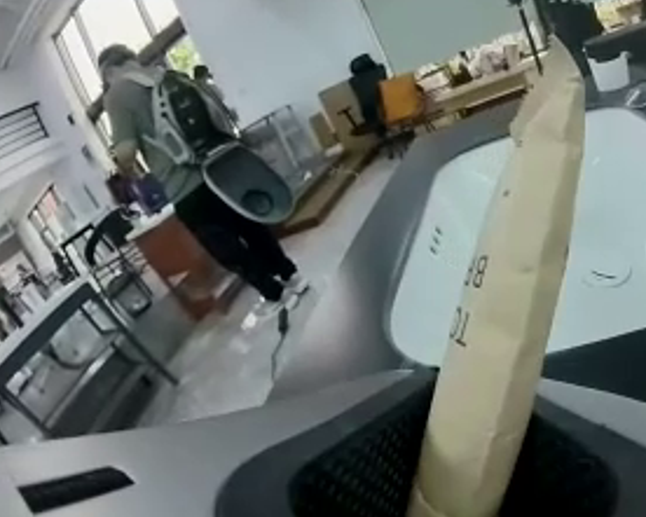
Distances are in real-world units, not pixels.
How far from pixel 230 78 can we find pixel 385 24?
2.292 meters

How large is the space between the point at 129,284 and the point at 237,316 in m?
1.115

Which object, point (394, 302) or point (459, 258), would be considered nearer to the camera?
point (394, 302)

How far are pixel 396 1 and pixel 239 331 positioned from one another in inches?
148.69

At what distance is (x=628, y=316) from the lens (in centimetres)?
16.0

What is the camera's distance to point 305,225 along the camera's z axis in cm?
319.5

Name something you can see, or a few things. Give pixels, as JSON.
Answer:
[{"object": "white basin", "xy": [621, 216]}, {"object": "toothbrush packet", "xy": [490, 347]}]

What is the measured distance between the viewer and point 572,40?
8.025 ft

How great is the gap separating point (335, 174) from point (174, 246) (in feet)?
6.618

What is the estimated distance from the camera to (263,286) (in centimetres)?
213.2

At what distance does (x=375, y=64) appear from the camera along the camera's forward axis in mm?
3708

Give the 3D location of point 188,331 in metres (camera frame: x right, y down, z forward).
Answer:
(-0.979, 0.525, 2.690)

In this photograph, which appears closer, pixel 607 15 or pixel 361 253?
pixel 361 253

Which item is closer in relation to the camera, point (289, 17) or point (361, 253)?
point (361, 253)

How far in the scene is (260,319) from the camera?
226.3 cm

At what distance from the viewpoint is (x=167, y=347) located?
8.389 feet

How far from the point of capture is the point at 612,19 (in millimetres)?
2446

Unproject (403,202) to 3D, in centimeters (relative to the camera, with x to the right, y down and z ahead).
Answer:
(10.9, -7.7, 47.8)
